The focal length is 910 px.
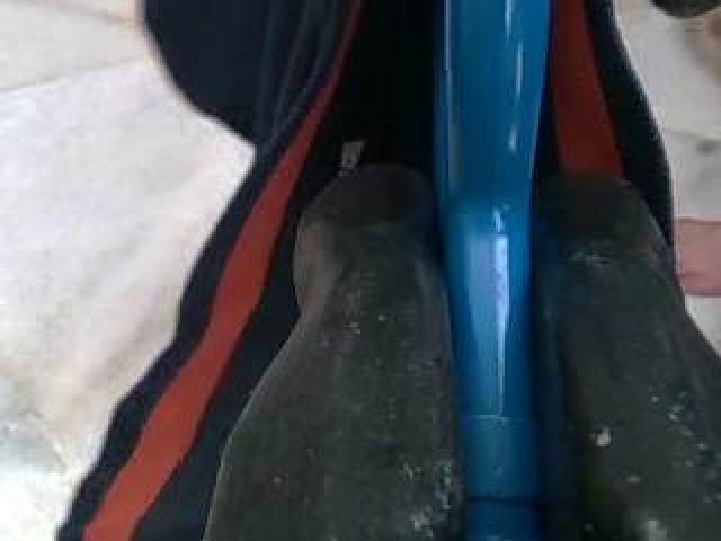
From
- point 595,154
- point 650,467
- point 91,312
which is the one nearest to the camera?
point 650,467

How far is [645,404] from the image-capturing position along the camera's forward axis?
2.45 inches

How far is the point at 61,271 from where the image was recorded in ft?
3.020

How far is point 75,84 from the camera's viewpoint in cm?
103.6

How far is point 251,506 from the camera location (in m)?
0.061

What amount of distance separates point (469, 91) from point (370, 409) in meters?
0.031

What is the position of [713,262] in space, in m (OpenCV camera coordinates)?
(0.375, -0.009, 0.947)

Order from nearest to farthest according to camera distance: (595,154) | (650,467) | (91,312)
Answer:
(650,467)
(595,154)
(91,312)

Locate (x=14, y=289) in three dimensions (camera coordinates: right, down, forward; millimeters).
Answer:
(-341, 17, 907)

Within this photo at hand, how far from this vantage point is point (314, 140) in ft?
0.404

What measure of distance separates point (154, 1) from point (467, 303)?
0.400 feet

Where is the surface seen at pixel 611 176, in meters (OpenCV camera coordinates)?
(0.026, -0.010, 0.093)

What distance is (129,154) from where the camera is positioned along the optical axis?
99.5cm

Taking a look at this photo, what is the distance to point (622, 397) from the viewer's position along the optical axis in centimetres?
6.3

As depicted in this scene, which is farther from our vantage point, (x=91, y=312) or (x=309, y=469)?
(x=91, y=312)

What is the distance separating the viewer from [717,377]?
65mm

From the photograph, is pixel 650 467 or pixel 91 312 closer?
pixel 650 467

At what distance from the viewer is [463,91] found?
0.079 m

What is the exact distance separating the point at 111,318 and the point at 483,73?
2.835 feet

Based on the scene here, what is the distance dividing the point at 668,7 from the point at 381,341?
0.078m

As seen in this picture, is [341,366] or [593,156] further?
[593,156]
